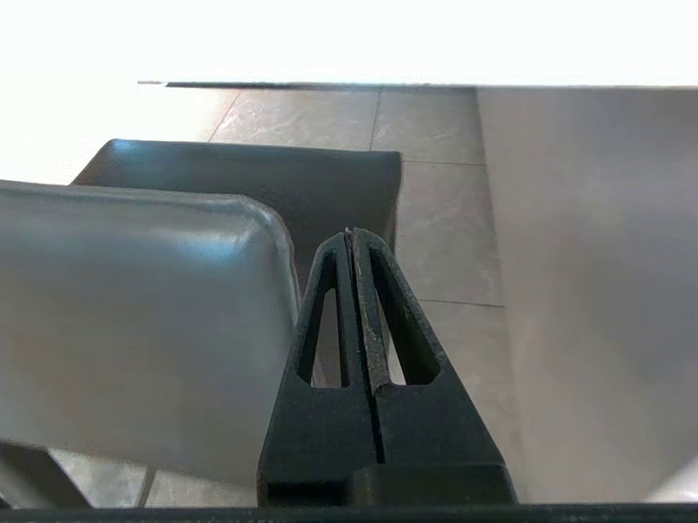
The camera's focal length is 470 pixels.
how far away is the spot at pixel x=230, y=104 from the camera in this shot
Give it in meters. 1.97 m
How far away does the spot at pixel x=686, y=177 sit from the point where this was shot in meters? 0.43 m
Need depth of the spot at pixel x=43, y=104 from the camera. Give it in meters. 2.05 m
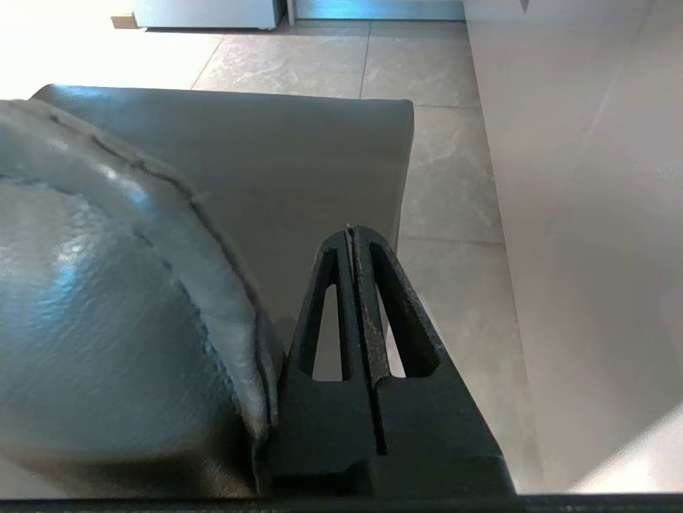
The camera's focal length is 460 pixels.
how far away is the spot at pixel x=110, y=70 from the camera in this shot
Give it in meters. 1.76 m
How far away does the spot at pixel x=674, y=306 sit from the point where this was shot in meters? 0.42 m
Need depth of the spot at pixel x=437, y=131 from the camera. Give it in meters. 1.44 m
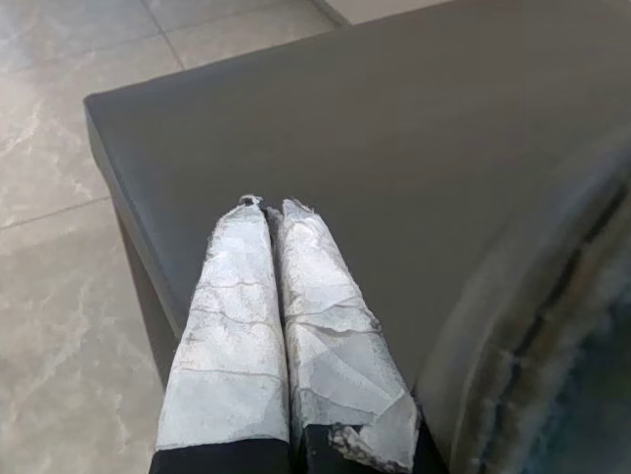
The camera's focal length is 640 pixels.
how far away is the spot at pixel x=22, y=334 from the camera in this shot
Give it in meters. 1.00 m
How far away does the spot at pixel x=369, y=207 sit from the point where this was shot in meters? 0.34 m
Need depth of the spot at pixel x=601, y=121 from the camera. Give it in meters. 0.41 m
